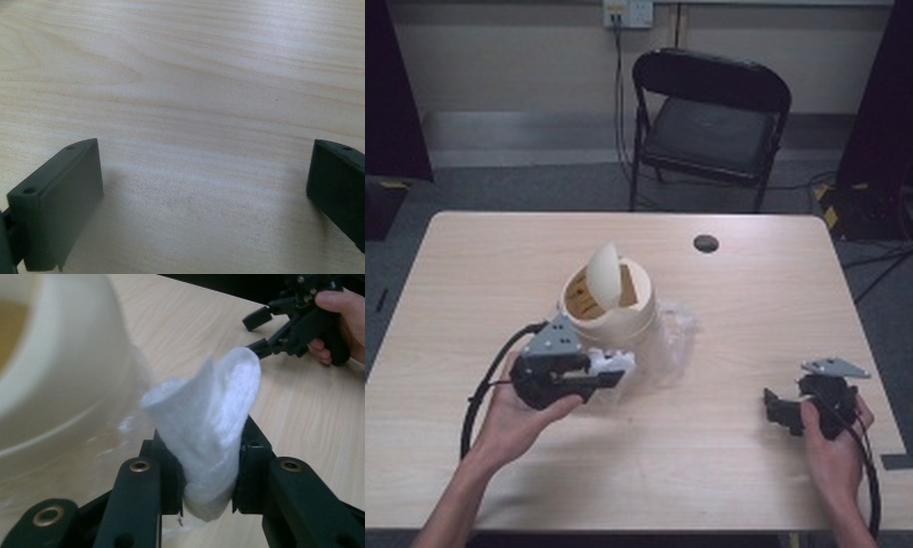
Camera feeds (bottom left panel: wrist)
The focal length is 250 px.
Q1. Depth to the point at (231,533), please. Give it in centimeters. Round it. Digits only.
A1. 20

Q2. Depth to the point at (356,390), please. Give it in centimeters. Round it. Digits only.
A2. 32

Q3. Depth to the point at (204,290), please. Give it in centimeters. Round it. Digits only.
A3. 49

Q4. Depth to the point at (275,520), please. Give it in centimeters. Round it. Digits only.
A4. 7

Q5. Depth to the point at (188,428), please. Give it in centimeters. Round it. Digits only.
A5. 8

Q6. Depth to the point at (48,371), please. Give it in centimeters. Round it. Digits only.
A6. 8

